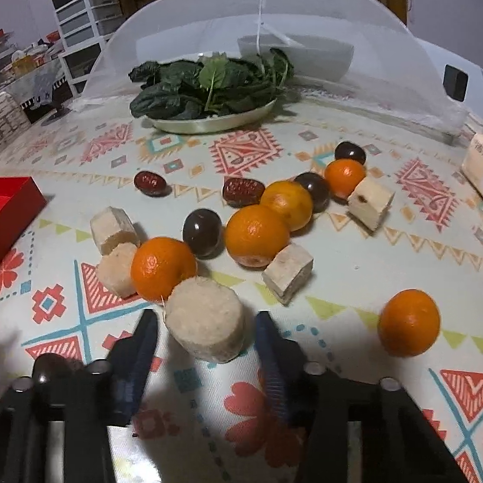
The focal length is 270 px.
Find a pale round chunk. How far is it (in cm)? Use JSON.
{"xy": [204, 313], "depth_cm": 10.8}
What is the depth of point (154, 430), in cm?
10.6
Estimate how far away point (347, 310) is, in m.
0.128
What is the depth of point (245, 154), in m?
0.236
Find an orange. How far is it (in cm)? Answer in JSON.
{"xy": [408, 323], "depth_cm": 9.3}
